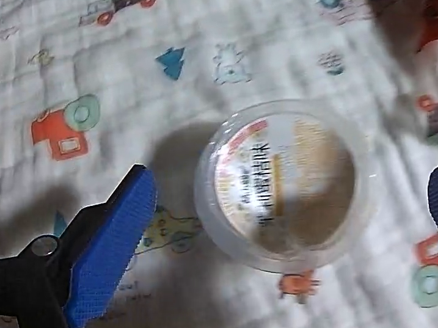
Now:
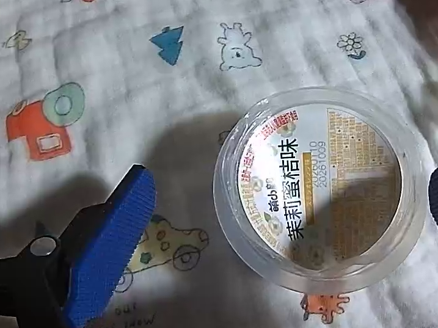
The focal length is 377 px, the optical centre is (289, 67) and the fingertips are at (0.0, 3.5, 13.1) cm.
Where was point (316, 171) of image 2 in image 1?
[285, 170]
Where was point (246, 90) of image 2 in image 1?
[236, 102]
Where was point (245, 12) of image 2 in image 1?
[238, 34]
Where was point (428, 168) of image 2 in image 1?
[396, 170]
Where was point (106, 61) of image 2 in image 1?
[119, 76]
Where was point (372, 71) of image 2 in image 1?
[349, 85]
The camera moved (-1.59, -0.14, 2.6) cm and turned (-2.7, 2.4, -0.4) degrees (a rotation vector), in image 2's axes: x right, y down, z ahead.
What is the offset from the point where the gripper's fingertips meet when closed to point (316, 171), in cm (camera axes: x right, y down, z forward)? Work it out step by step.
Same point in image 1: (285, 170)
Lens distortion: small
Without the rotation = (285, 170) rotated by (2.7, -2.4, 0.4) degrees = (269, 151)
Shift in x = 269 - 316 = -47 px
Pixels from centre = 269 - 289 = -20 px
Depth = (focal length * move right - pixels from centre * move ahead) / shift = (377 * (-1.59) - (-20) * 2.6) / (-47) = (-599.43 - (-52)) / (-47) = -547.43 / (-47) = 11.6 cm
Right of the camera = (x - centre x) * depth / focal length = (316 - 289) * 11.6 / 377 = 0.8 cm
Down from the camera = (y - centre y) * depth / focal length = (171 - 67) * 11.6 / 377 = 3.2 cm
From the fingertips = (right, down, depth) - fingertips = (0.8, 3.2, 11.6) - (0.0, 3.5, 13.1) = (0.8, -0.3, -1.5) cm
Between the fingers? yes
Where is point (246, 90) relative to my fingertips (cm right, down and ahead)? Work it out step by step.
Same point in image 1: (236, 102)
Lens distortion: small
Without the rotation = (236, 102) rotated by (2.7, -2.4, 0.4) degrees = (220, 84)
Shift in x = 220 - 246 = -26 px
Pixels from centre = 220 - 289 = -69 px
Depth = (focal length * move right - pixels from centre * move ahead) / shift = (377 * (-1.59) - (-69) * 2.6) / (-26) = (-599.43 - (-179.4)) / (-26) = -420.03 / (-26) = 16.2 cm
Right of the camera = (x - centre x) * depth / focal length = (246 - 289) * 16.2 / 377 = -1.8 cm
Down from the camera = (y - centre y) * depth / focal length = (90 - 67) * 16.2 / 377 = 1.0 cm
From the fingertips = (right, down, depth) - fingertips = (-1.8, 1.0, 16.2) - (0.0, 3.5, 13.1) = (-1.8, -2.5, 3.1) cm
Between the fingers? no
